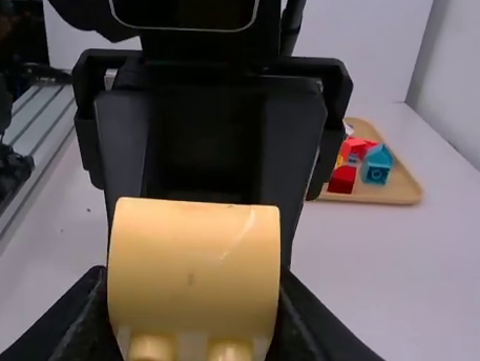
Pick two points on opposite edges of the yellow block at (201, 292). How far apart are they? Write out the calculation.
Actual span ≈ 3.1 cm
Endpoints: (107, 292), (278, 292)
Apparent span = 278 − 107 = 171 px
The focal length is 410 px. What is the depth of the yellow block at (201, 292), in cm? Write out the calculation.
Distance = focal length × actual span ÷ apparent span = 410 × 3.1 ÷ 171 = 7.4 cm
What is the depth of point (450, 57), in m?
0.778
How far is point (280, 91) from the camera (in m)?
0.130
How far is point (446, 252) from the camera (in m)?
0.482
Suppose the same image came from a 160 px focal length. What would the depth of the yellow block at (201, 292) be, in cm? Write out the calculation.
Distance = focal length × actual span ÷ apparent span = 160 × 3.1 ÷ 171 = 2.9 cm
